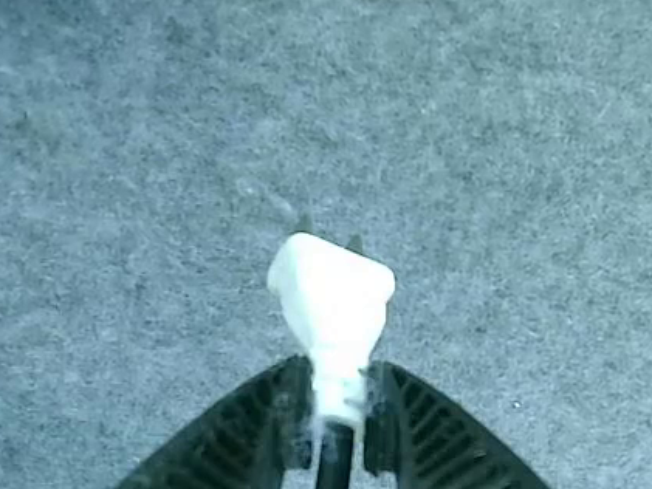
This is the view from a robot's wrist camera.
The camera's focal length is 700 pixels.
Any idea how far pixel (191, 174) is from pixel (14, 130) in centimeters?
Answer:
~5.5cm
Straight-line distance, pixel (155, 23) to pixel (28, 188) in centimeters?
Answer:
~6.6cm
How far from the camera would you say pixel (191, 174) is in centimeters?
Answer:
~23.0cm
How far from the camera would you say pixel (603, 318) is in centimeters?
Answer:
~24.0cm
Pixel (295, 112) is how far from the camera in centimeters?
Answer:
~22.6cm
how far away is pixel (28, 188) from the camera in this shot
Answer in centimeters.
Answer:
~23.0cm
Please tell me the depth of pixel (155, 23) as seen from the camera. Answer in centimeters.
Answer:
~22.2cm
